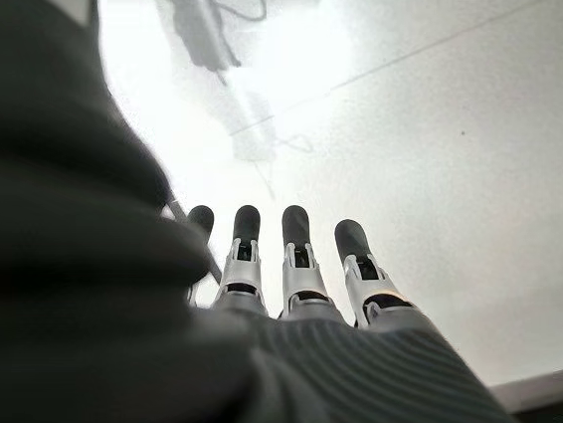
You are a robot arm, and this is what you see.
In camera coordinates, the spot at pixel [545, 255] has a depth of 29.8 inches.
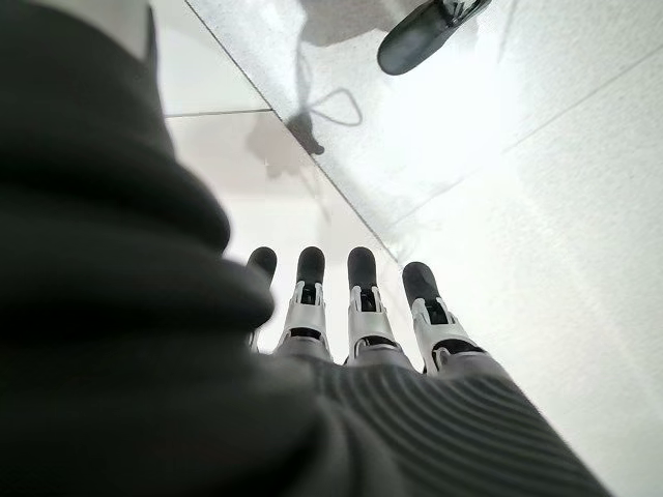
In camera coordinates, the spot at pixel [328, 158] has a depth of 23.3 inches.
